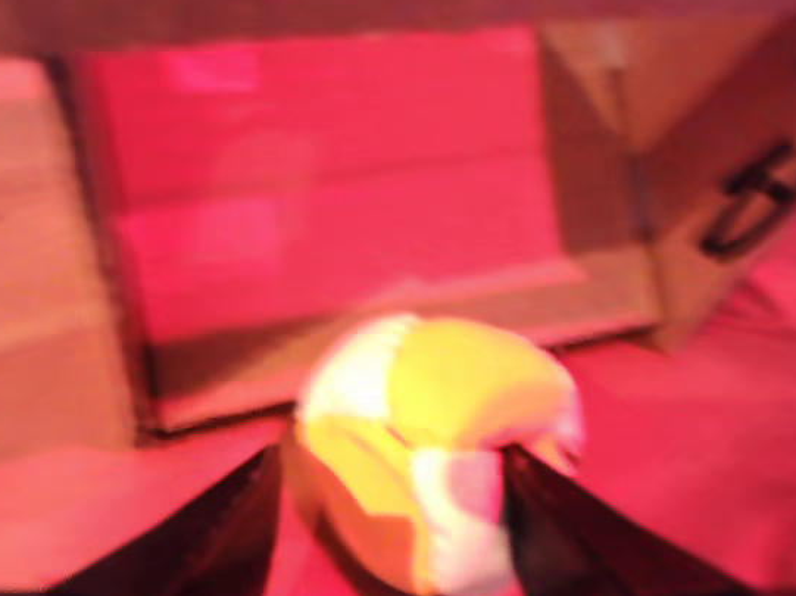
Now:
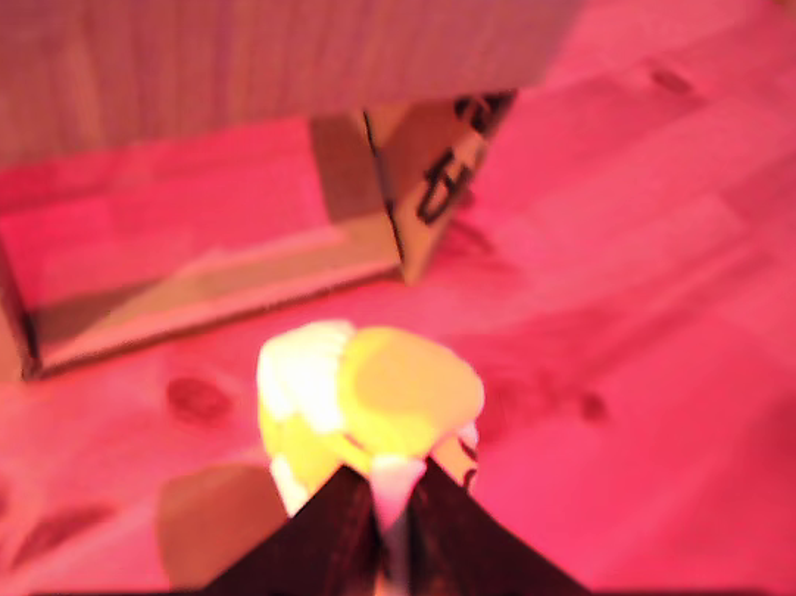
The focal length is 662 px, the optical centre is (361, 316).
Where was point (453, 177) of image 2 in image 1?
[791, 181]
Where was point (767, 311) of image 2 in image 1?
out of view
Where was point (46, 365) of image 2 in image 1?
[168, 425]
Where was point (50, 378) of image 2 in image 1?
[173, 443]
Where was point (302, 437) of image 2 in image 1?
moved
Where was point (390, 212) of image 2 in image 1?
[650, 246]
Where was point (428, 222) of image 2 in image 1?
[723, 257]
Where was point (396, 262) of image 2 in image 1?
[654, 318]
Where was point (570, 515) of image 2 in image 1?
out of view
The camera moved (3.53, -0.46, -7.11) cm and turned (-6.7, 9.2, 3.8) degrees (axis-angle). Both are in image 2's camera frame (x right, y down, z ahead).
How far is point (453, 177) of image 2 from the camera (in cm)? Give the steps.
Same point in image 1: (791, 181)
Lens distortion: small
Corrected for the turn = (791, 181) rotated by (6.7, -9.2, -3.8) degrees = (652, 89)
Parallax in x = 652 - 453 = 199 px
Pixels from centre = 652 - 361 = 291 px
Depth = (focal length * move right - pixels from centre * move ahead) / parallax = (662 * 3.53 - 291 * (-7.11)) / 199 = (2336.86 - (-2069.01)) / 199 = 4405.87 / 199 = 22.1 cm
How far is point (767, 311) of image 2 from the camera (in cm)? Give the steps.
Same point in image 1: out of view, so can't triangulate
Depth: about 30.9 cm
